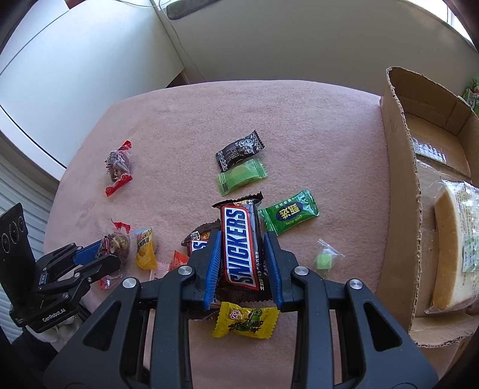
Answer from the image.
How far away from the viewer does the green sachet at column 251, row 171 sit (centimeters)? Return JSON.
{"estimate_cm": 17.4}
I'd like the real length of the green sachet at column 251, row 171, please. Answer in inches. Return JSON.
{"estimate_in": 1.9}
